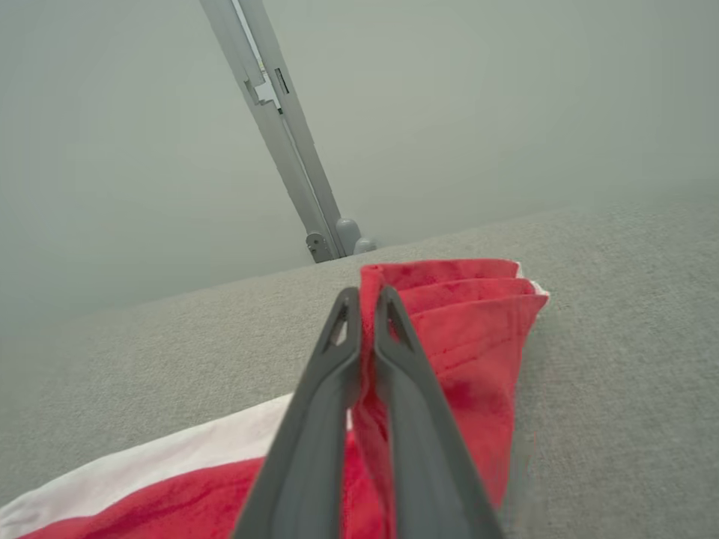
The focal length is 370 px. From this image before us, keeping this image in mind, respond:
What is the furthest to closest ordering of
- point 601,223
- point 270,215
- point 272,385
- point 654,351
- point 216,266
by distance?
point 216,266 > point 270,215 > point 601,223 > point 272,385 > point 654,351

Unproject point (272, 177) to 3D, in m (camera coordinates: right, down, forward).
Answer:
(-0.148, -0.156, 0.626)

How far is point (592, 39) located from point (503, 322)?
551 millimetres

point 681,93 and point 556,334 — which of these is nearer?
point 556,334

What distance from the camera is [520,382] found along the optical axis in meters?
0.204

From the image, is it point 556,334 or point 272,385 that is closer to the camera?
point 556,334

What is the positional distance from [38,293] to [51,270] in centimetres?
8.7

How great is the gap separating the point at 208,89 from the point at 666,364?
61.2cm

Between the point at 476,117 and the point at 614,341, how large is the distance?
0.457 meters

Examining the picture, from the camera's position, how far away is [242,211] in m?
0.664

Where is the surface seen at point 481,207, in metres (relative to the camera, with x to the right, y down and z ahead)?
(0.219, -0.110, 0.663)

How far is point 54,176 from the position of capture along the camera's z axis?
2.049 ft

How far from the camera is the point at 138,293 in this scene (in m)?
0.783

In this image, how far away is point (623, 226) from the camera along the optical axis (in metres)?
0.291

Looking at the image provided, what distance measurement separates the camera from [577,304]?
0.778ft

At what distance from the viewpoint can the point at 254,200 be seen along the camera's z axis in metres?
0.651

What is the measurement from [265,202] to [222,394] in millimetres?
454

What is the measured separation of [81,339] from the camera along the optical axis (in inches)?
14.95

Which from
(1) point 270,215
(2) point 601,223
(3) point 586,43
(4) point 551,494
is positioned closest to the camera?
(4) point 551,494

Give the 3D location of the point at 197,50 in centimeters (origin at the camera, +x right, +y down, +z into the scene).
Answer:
(-23.0, -31.1, 51.2)

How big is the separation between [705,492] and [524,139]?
54.9 centimetres

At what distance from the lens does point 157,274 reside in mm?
751

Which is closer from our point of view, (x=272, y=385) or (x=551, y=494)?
(x=551, y=494)
